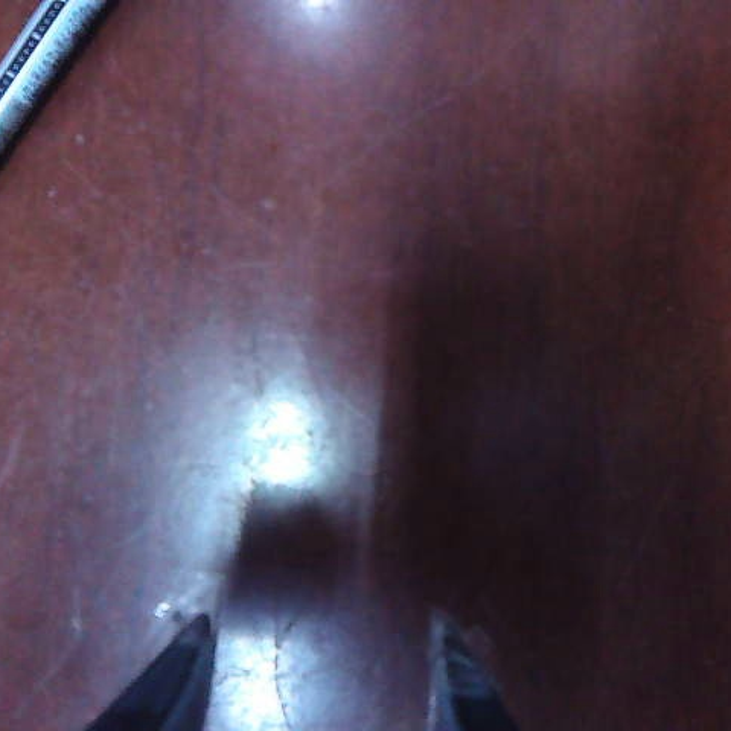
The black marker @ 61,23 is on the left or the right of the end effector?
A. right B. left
B
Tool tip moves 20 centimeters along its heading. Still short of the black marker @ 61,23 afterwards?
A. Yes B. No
B
